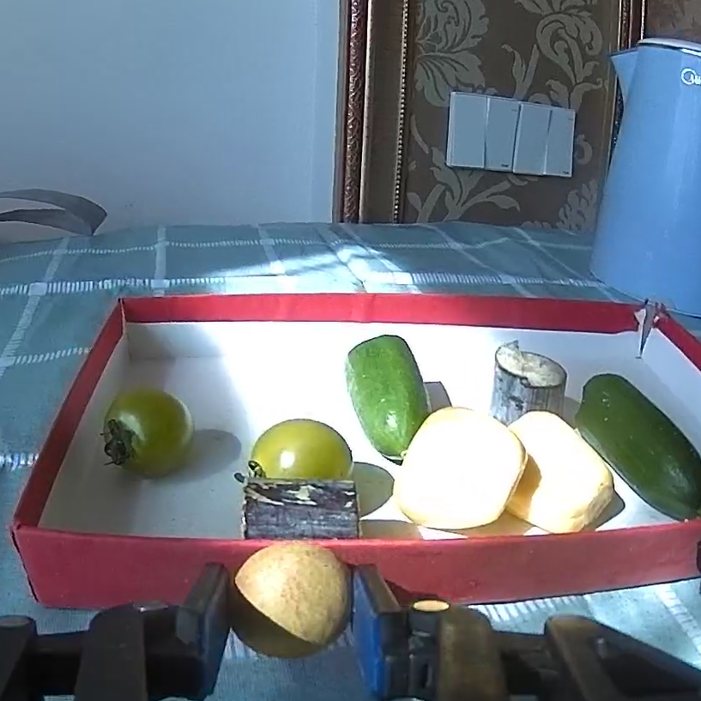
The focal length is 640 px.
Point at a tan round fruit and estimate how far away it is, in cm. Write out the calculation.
Location: (292, 611)
Opposite edges: (291, 541), (291, 657)
Size in the image = 657 - 541 = 116 px
Physical size ≈ 2.6 cm
Depth = focal length · physical size / size in the image = 640 · 2.6 / 116 = 14.3 cm
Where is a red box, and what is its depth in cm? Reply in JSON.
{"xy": [91, 552], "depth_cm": 17.1}
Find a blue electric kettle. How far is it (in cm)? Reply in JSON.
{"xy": [678, 235], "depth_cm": 44.2}
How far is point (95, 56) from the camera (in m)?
0.593
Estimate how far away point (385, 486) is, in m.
0.246
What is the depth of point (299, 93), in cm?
64.6
